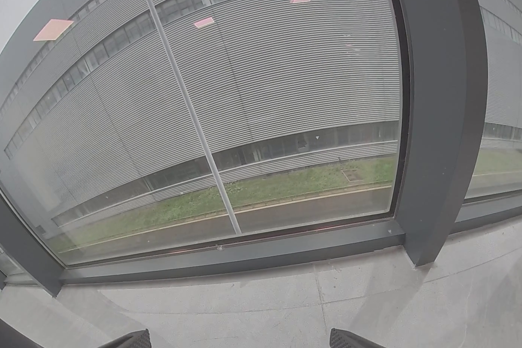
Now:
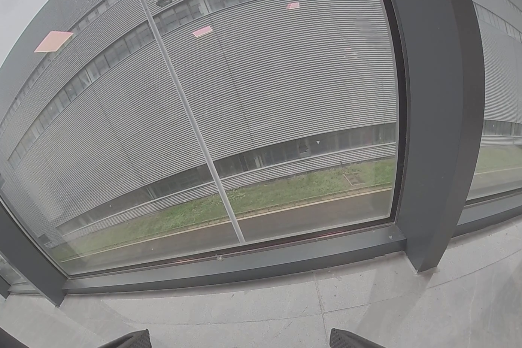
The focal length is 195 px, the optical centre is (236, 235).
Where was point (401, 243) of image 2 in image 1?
[400, 237]
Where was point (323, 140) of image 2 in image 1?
[322, 135]
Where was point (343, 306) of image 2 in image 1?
[340, 297]
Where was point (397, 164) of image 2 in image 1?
[398, 159]
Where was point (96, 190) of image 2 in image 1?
[93, 182]
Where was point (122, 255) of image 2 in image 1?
[119, 247]
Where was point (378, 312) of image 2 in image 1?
[374, 303]
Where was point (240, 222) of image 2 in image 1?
[237, 216]
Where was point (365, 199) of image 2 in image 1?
[363, 192]
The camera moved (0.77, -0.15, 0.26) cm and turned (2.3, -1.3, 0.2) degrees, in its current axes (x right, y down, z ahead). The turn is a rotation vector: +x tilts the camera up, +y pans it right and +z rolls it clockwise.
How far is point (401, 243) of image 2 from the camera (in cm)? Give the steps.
Match in image 1: (400, 237)
Lens distortion: too large to triangulate
Depth ≈ 38.4 cm
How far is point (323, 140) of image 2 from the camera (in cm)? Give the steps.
Match in image 1: (322, 135)
Lens distortion: too large to triangulate
Depth ≈ 35.5 cm
